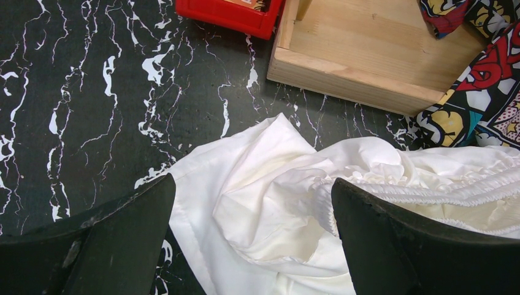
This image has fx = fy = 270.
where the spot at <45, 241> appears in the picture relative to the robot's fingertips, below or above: below
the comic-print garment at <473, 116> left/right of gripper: right
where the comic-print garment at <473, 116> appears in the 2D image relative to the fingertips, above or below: above
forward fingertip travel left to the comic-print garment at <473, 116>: 150 millimeters
